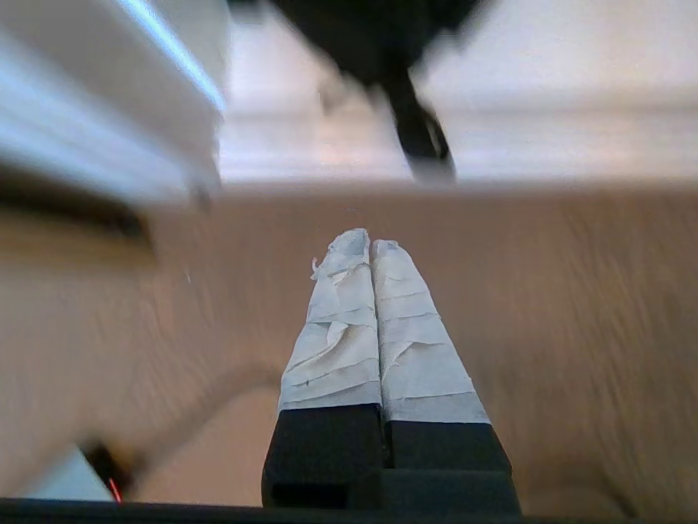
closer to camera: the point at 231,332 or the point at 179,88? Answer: The point at 179,88
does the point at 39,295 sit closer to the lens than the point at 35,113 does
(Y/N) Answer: N
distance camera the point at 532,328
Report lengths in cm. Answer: 70.4 cm
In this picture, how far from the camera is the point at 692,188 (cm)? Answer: 69.5 cm
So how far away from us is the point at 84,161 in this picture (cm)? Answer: 48.0 cm
